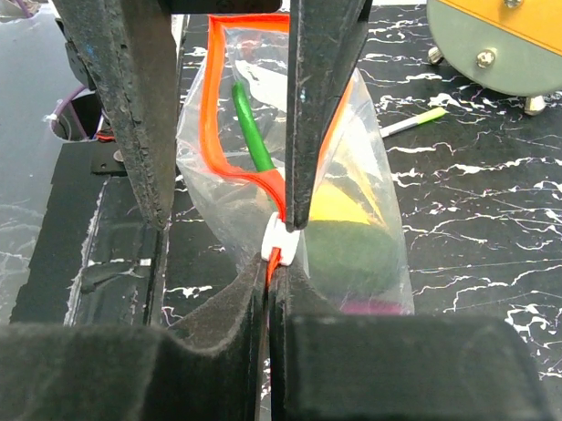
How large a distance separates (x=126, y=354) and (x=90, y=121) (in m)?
0.545

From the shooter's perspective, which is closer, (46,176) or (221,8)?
(221,8)

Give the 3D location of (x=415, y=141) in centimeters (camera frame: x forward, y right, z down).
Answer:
(48.3, 16.6, -8.5)

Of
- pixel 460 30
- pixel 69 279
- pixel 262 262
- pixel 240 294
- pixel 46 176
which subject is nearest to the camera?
pixel 240 294

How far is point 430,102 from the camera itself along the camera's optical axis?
527 millimetres

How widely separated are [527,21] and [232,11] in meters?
0.439

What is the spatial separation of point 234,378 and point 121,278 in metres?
0.342

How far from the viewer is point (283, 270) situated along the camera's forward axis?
0.119 meters

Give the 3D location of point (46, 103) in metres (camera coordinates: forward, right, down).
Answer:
(0.527, -0.308, -0.141)

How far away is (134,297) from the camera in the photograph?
368 millimetres

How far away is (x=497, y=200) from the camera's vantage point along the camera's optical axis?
43.0 cm

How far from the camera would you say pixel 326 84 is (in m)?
0.096

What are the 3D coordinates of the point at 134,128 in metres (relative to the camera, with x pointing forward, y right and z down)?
(0.103, -0.037, -0.021)

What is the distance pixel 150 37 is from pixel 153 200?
0.147ft

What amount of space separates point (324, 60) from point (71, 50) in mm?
399

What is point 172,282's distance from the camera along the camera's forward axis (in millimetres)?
375

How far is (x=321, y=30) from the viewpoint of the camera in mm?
90

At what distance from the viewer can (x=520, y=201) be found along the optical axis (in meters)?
0.429

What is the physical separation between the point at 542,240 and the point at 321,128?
0.399m

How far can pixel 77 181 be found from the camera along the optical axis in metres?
0.447

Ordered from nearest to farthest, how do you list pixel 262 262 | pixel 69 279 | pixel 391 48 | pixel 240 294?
1. pixel 240 294
2. pixel 262 262
3. pixel 69 279
4. pixel 391 48

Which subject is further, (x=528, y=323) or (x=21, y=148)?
(x=21, y=148)

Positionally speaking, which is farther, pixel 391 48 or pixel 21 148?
pixel 391 48
